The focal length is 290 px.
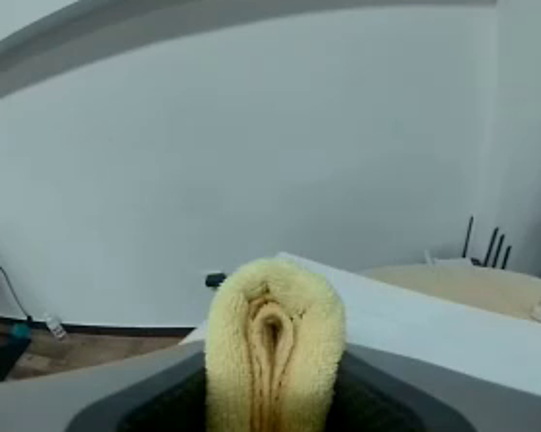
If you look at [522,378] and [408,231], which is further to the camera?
[408,231]

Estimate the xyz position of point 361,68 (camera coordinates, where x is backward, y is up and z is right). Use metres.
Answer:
(-0.821, 0.454, 0.280)

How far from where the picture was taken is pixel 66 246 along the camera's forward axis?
4.166ft

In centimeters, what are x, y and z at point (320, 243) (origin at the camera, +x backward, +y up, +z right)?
(-113.0, -10.6, 19.6)

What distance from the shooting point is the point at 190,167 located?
1025 mm

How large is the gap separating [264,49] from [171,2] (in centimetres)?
33.1

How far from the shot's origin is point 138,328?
1489mm

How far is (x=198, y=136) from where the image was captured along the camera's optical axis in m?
0.968

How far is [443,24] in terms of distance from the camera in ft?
2.361

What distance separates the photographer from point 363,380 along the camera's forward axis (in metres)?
0.072

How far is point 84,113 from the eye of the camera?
0.951 metres

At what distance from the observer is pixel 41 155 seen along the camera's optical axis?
1047 mm

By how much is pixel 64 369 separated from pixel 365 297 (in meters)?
1.855

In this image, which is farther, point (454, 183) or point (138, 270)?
point (138, 270)

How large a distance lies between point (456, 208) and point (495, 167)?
21.1cm

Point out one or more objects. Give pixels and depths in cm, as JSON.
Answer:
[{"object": "yellow cloth", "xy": [272, 367], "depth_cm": 8.3}]

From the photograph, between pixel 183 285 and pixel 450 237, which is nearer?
pixel 450 237

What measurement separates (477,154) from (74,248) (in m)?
1.764
